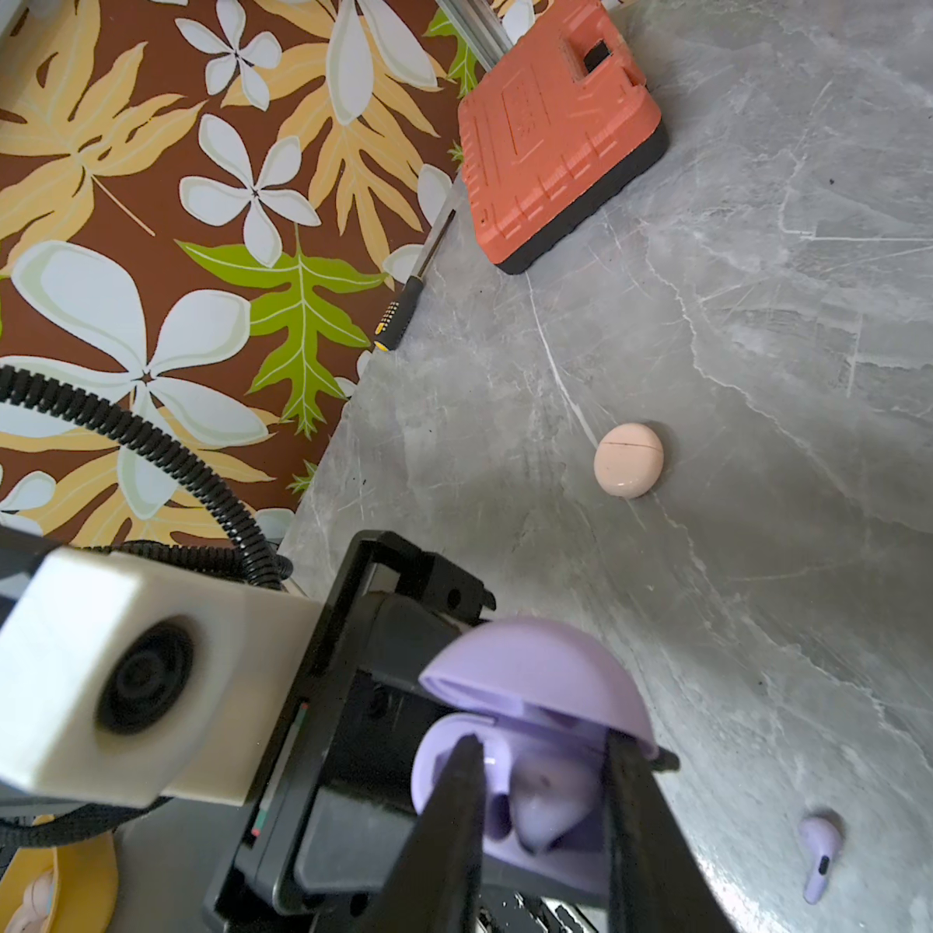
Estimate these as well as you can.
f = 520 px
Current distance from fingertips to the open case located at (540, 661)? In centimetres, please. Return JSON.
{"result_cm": 1.7}
